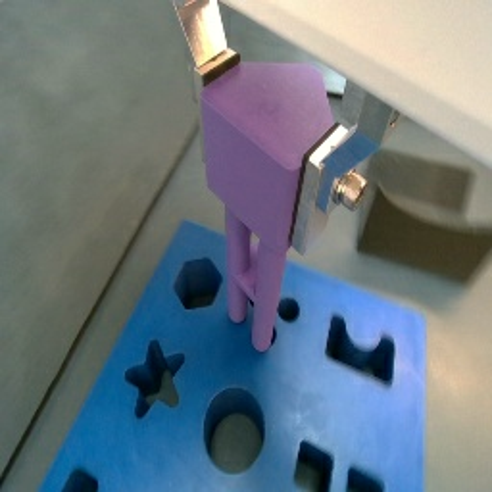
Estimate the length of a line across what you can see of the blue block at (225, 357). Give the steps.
Real size ≈ 24.2 cm
Edge pixels: (110, 357), (423, 357)
Apparent size = 423 - 110 = 313 px
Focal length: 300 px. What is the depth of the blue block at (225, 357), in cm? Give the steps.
Distance = focal length × real size / apparent size = 300 × 24.2 / 313 = 23.2 cm
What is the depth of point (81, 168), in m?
0.313
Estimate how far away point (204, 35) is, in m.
0.125
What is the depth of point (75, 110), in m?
0.316
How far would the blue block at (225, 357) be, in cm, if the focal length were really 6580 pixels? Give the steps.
Distance = focal length × real size / apparent size = 6580 × 24.2 / 313 = 508.7 cm
